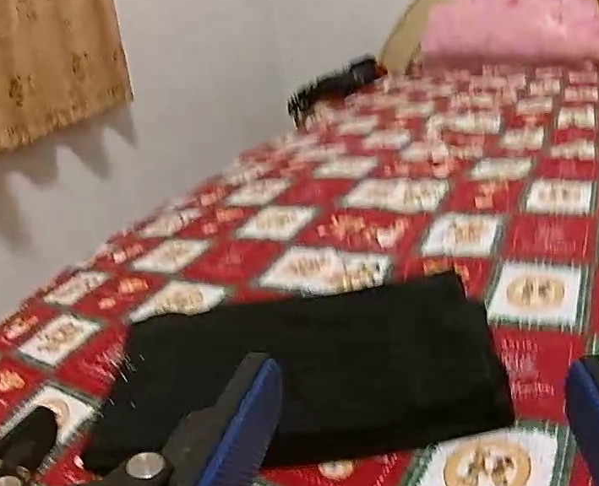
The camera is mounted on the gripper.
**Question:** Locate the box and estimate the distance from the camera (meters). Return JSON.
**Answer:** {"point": null, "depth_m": null}

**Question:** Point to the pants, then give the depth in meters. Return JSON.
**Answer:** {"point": [329, 377], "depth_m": 0.34}

